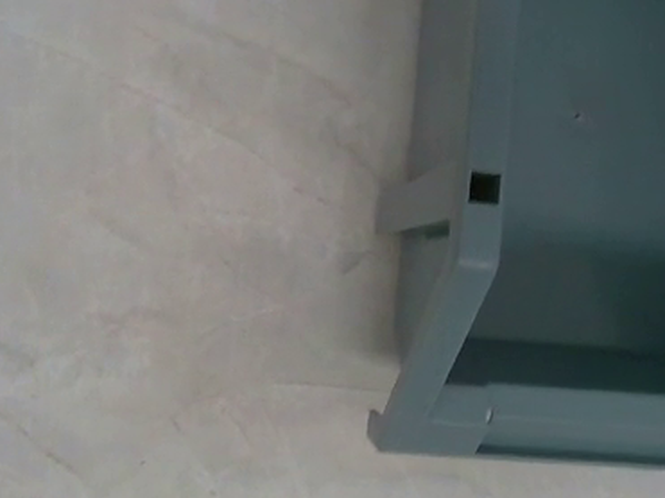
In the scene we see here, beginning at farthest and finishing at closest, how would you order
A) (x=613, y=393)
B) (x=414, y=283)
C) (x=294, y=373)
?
(x=294, y=373) > (x=414, y=283) > (x=613, y=393)

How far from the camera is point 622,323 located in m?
0.27

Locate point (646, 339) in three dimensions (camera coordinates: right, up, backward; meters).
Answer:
(0.121, -0.035, -0.274)

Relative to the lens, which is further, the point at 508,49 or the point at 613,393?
the point at 613,393

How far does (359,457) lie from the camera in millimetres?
265

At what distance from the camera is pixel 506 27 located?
15.5 cm

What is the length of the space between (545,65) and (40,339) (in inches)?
8.54

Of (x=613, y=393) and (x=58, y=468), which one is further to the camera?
(x=58, y=468)

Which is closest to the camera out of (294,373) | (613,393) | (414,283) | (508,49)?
(508,49)

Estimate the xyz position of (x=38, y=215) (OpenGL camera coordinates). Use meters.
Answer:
(-0.108, 0.012, -0.255)

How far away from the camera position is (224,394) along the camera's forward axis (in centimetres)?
26.1

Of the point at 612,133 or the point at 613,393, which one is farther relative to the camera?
the point at 612,133

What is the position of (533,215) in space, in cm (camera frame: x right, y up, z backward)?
(7.7, 1.3, -27.1)

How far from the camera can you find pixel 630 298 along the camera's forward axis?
0.27m

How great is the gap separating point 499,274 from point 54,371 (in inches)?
6.63

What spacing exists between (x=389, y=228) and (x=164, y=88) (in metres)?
0.10

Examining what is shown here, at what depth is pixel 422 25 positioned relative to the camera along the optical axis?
268 millimetres

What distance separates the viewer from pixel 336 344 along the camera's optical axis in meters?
0.27

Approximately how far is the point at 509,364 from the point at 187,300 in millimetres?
117

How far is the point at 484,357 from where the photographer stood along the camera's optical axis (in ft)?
0.80

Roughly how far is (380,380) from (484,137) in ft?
0.44

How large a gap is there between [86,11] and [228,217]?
0.307 feet

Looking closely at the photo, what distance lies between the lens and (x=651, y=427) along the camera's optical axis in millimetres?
216
